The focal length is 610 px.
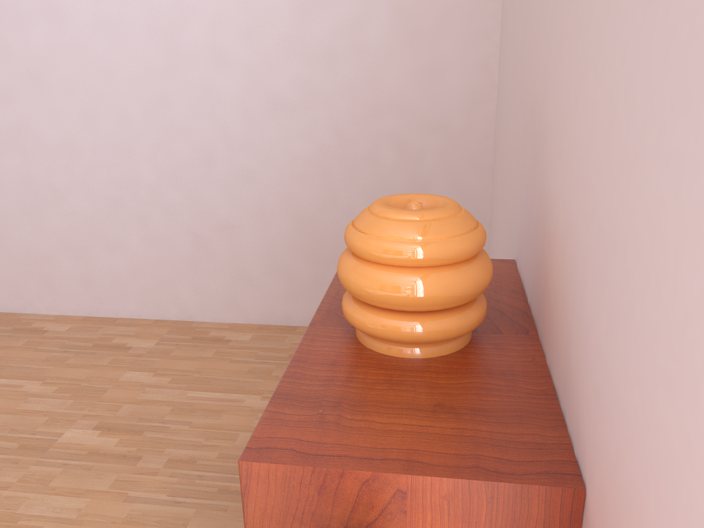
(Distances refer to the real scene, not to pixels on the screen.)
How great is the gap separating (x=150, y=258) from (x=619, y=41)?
2290 mm

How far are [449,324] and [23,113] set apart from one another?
87.8 inches

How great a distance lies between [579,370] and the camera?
0.74 m

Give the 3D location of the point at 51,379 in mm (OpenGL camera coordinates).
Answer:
(-1088, -417, -2205)

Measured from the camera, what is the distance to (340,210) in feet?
7.86

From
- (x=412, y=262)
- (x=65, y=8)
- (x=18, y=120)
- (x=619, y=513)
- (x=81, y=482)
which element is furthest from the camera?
(x=18, y=120)

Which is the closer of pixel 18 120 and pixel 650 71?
pixel 650 71

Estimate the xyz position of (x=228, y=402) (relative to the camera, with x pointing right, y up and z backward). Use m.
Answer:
(-0.41, -0.46, -2.03)

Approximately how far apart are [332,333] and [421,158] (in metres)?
1.34

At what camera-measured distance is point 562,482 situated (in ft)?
2.29

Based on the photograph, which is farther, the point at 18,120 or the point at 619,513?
the point at 18,120

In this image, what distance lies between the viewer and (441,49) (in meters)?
2.15

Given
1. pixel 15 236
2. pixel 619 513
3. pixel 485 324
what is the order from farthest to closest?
pixel 15 236
pixel 485 324
pixel 619 513

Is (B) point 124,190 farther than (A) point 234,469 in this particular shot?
Yes

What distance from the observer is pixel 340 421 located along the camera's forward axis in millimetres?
826

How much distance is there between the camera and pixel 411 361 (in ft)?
3.21

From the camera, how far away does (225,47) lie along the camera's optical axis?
226 cm

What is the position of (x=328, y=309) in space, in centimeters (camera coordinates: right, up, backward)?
(-5, -9, -119)

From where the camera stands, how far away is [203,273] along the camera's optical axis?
258 centimetres

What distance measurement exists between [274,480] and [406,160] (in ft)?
5.59

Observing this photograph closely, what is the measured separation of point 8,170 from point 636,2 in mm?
2634

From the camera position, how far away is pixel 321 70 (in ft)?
7.33

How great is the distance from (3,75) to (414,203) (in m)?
2.16
